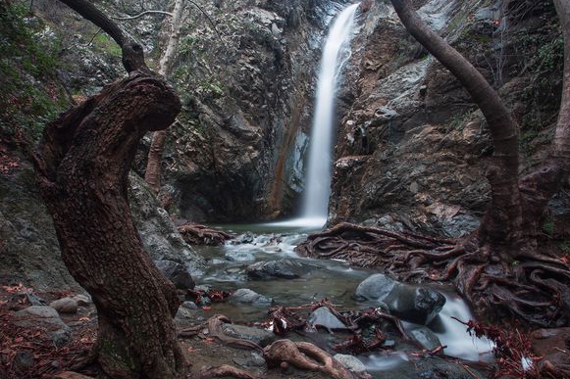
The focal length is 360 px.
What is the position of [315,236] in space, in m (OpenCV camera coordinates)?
(0.87, 1.40, 10.67)

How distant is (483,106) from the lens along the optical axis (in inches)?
239

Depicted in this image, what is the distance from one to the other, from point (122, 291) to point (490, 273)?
5935 millimetres

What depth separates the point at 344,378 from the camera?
2.87 meters

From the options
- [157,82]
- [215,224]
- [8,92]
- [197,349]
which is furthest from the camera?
[215,224]

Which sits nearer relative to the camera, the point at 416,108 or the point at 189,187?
the point at 416,108

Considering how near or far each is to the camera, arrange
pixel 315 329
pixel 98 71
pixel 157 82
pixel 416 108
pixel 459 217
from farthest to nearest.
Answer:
1. pixel 98 71
2. pixel 416 108
3. pixel 459 217
4. pixel 315 329
5. pixel 157 82

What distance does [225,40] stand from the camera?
17.6 meters

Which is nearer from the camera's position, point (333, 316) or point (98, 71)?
point (333, 316)

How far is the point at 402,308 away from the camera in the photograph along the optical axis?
512cm

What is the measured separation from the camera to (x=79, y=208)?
2.09 m

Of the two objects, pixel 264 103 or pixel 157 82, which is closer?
pixel 157 82

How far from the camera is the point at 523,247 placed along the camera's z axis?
6.45 meters

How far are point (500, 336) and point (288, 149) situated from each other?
16.7 meters

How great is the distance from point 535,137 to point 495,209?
367cm

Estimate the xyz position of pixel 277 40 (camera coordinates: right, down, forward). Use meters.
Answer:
(-0.49, -8.14, 19.72)

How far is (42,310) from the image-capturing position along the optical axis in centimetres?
314

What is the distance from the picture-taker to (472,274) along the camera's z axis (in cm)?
602

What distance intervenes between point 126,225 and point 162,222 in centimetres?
589

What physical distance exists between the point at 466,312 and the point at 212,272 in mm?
4902

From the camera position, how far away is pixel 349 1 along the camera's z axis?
99.6ft

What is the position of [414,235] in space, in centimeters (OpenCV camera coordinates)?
(319, 115, 911)

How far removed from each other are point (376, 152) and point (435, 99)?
231 cm
